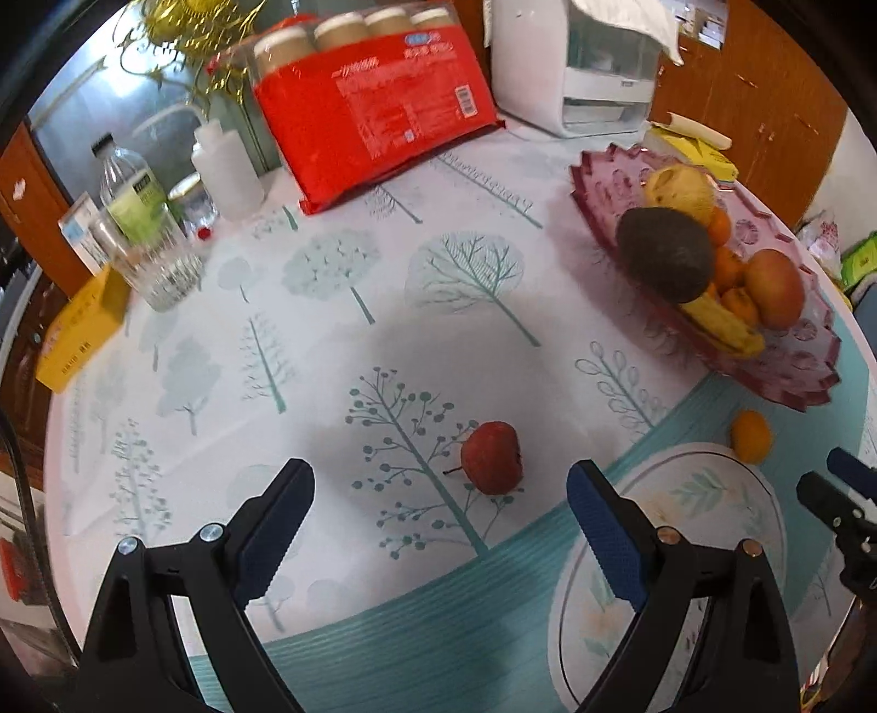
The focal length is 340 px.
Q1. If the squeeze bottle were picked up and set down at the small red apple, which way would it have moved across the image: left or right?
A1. right

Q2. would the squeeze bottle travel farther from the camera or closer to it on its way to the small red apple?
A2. closer

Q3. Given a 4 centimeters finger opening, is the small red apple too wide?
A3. no

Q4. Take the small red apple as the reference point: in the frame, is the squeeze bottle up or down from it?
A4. up

